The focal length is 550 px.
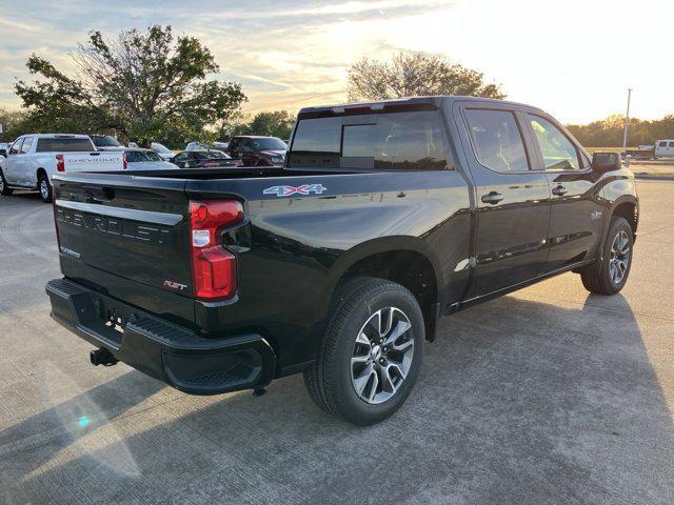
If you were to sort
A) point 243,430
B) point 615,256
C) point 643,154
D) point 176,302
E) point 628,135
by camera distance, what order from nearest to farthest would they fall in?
point 176,302
point 243,430
point 615,256
point 643,154
point 628,135

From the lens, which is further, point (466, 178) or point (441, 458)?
point (466, 178)

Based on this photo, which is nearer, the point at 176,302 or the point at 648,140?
the point at 176,302

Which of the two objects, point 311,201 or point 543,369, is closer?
point 311,201

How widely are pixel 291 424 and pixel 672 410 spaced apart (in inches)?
89.2

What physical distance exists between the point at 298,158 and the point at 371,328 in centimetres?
215

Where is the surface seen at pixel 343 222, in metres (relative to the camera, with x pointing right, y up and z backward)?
(0.04, 0.16, -2.83)

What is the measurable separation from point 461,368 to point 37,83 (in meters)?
27.8

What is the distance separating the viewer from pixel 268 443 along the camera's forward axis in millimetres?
2982

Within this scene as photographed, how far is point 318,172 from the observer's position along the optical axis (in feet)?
13.9

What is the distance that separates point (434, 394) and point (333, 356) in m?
1.01

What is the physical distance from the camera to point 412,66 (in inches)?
1610

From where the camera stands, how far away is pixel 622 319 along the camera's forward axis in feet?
16.3

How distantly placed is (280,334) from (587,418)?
6.22ft

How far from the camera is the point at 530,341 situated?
4.43 metres

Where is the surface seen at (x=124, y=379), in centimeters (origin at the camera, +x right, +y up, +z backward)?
(-146, -87, -376)

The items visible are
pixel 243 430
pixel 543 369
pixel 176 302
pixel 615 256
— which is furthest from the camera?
pixel 615 256

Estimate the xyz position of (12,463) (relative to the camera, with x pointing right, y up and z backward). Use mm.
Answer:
(-1656, -1077, -2785)

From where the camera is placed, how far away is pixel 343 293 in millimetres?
2982

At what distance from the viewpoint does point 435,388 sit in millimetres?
3609

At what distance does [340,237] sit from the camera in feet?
9.24

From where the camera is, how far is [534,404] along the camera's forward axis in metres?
3.36

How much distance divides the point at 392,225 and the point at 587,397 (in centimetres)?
169
